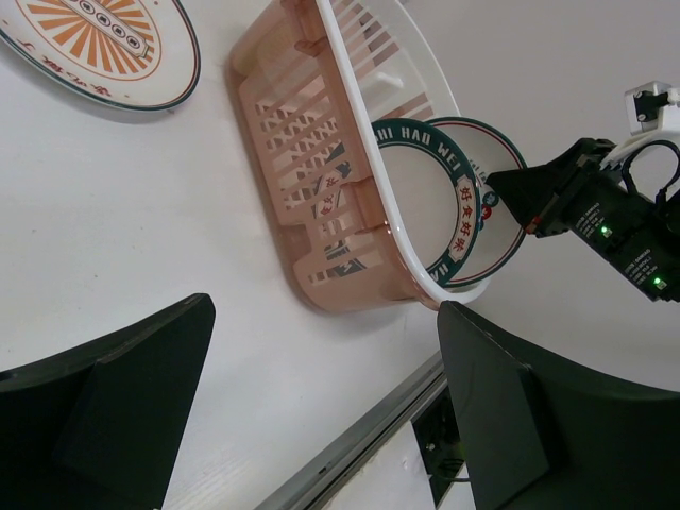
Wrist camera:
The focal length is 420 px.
Decreasing the gripper's distance from the blue-green rimmed plate at (125, 53) requires a lateral move to the left.
direction to move the dish rack at (322, 68) to reach the blue-green rimmed plate at (125, 53), left or right: left
